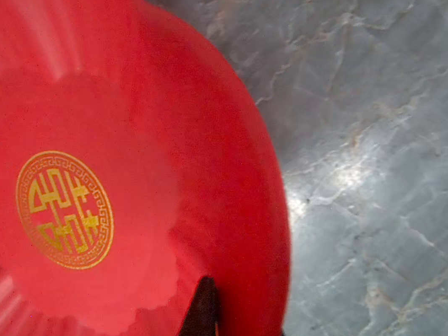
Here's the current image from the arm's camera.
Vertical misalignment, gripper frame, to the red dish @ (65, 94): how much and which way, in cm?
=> 3.9cm up
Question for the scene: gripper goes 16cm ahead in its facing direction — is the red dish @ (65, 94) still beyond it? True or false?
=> False
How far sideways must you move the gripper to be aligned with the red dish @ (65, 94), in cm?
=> 8.1cm left
